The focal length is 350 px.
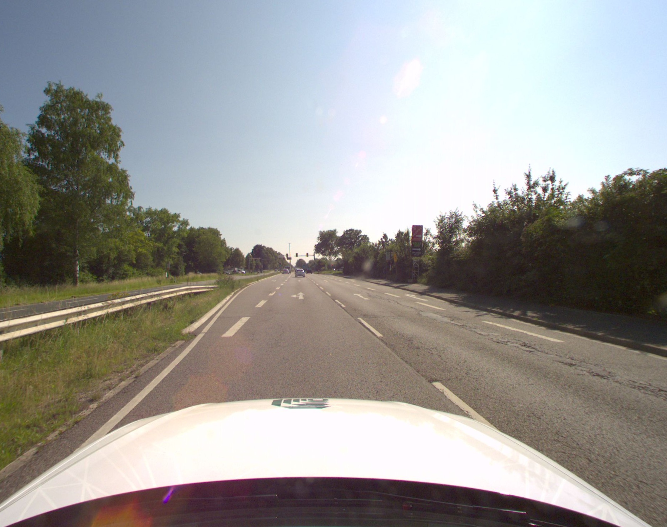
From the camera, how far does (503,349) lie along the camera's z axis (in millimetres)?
7096

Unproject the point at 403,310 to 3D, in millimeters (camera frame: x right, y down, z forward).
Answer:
(2538, 1737, 13372)

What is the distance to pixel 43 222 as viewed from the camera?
28.4 meters

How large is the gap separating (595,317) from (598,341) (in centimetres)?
303

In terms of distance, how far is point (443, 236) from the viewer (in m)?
26.3

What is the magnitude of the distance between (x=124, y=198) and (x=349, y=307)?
96.4 ft

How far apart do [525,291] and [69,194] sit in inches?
1298

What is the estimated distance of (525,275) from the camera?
1494 cm

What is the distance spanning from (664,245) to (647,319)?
2154mm

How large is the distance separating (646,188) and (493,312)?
5.63 m

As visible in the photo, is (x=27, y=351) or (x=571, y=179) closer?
(x=27, y=351)

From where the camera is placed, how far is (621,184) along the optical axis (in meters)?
11.5

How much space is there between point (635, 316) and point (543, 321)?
2511 mm

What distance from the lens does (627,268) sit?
449 inches

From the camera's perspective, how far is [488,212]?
17851mm

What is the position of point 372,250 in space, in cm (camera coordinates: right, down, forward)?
(615, -214, 5876)

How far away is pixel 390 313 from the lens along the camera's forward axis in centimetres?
1234

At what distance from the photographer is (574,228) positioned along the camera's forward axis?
42.4 feet

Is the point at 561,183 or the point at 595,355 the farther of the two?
the point at 561,183

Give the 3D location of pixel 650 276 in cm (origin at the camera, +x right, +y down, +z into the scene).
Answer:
(898, 37, 1106)

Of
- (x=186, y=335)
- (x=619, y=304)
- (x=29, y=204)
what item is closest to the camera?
(x=186, y=335)

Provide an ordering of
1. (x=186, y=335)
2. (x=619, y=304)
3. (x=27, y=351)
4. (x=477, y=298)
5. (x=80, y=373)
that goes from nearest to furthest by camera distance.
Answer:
(x=80, y=373), (x=27, y=351), (x=186, y=335), (x=619, y=304), (x=477, y=298)

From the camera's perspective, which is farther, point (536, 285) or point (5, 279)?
point (5, 279)
